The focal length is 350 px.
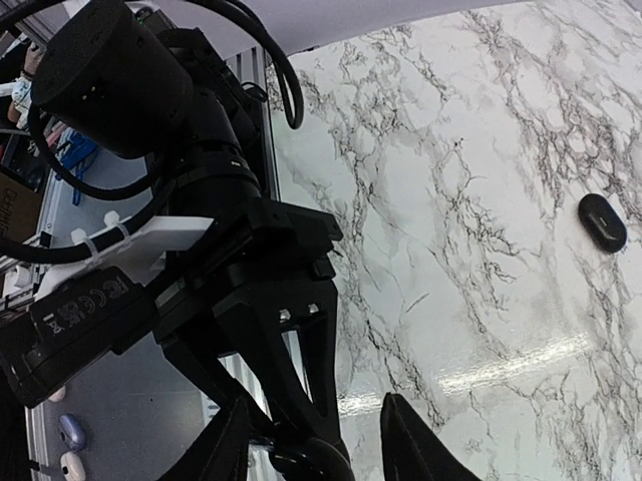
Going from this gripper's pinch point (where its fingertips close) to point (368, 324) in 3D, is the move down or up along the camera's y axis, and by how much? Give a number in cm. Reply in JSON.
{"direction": "down", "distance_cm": 3.1}

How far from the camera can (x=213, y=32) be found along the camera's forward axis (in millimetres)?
516

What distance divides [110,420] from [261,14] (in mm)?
656

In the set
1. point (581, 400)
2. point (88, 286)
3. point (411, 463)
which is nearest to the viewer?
point (411, 463)

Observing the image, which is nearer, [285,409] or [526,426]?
[285,409]

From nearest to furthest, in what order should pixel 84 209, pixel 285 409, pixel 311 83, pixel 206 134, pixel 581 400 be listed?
pixel 285 409
pixel 206 134
pixel 581 400
pixel 311 83
pixel 84 209

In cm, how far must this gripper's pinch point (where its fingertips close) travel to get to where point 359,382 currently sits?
23.3

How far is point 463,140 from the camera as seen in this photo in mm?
360

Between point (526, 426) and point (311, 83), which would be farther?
point (311, 83)

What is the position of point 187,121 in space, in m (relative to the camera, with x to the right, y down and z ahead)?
(-0.065, -0.060, 0.165)

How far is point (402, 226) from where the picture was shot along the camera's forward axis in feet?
1.14

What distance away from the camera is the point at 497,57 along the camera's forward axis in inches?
15.24

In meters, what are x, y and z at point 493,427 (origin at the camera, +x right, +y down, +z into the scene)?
(0.163, 0.171, 0.251)

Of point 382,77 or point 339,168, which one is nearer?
point 339,168

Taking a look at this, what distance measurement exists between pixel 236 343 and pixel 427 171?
0.996 feet

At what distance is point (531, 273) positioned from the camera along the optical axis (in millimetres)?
289

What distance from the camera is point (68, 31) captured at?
0.354 ft

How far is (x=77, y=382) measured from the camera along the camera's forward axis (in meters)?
0.41

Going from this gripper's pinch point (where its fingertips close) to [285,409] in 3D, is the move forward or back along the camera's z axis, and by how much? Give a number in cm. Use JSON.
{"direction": "forward", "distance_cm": 3.3}

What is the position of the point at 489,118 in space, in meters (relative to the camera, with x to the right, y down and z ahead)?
(0.210, -0.142, 0.359)

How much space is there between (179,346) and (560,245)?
34.4cm

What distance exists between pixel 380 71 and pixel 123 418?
58.6 cm

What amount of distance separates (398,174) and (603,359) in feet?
0.96

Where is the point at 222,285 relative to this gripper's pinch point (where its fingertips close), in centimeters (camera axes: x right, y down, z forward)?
(-3.5, -3.4, 3.2)

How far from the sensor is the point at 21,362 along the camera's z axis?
0.06 meters

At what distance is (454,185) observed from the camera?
0.34 metres

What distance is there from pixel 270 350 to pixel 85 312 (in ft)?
0.22
